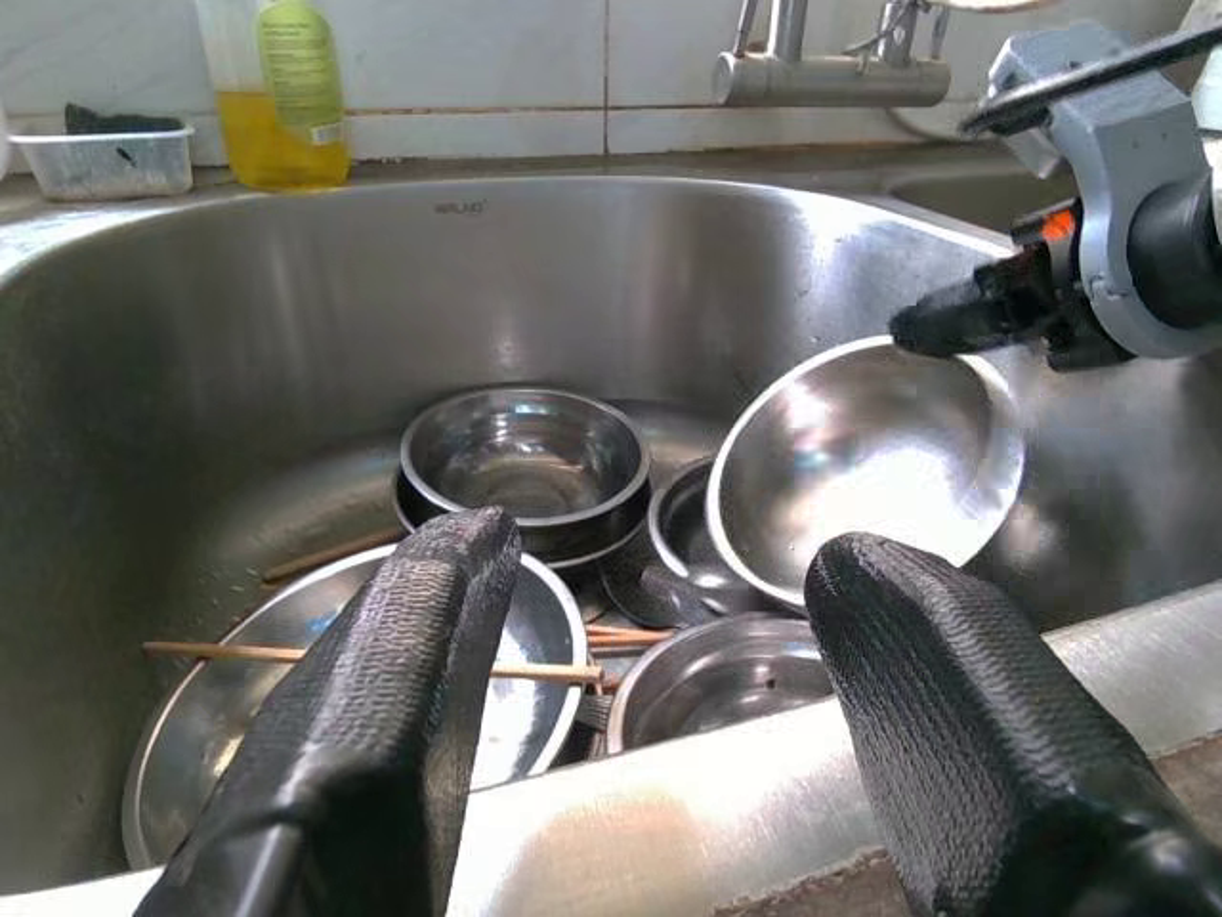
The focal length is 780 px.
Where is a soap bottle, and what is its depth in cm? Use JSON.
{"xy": [270, 48], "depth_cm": 42.3}
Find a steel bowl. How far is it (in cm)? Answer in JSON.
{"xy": [888, 440], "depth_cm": 37.7}
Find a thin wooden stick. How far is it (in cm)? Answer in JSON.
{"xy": [205, 650], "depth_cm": 35.3}
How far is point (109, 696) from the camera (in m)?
0.31
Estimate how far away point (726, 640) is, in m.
0.36
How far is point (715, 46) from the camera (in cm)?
57.4
